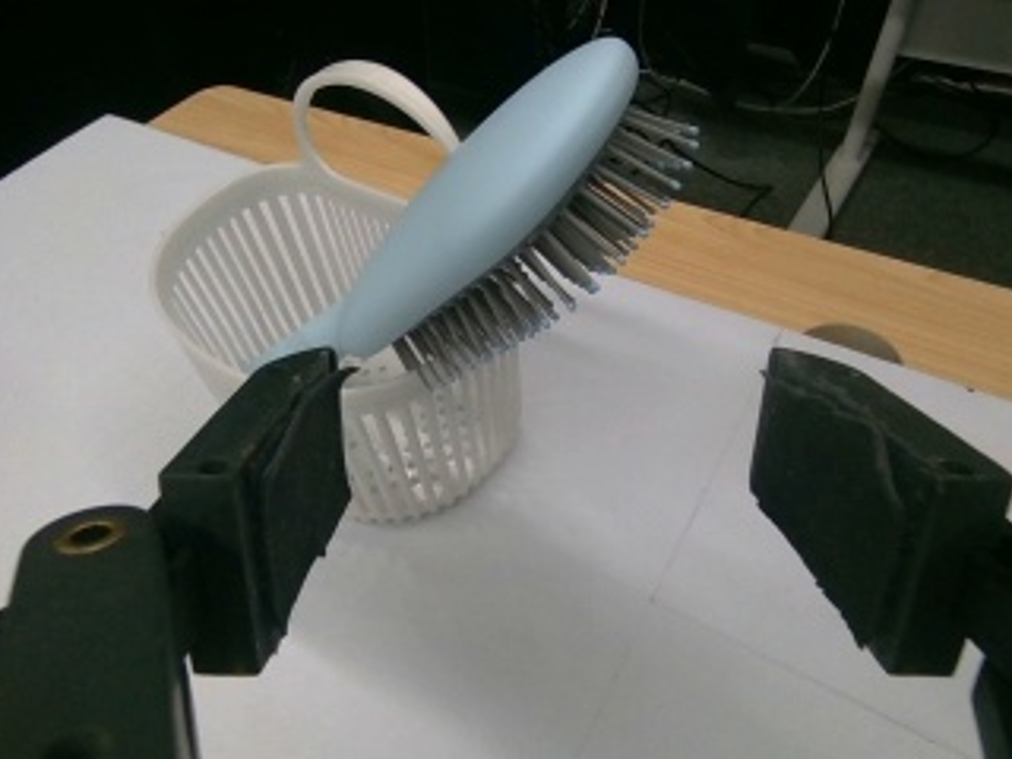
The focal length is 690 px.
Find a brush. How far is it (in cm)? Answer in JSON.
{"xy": [526, 222], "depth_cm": 14.1}
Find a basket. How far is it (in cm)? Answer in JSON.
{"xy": [267, 251], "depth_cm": 29.5}
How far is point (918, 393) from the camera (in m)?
0.290
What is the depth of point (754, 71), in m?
1.674
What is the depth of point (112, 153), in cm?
49.1
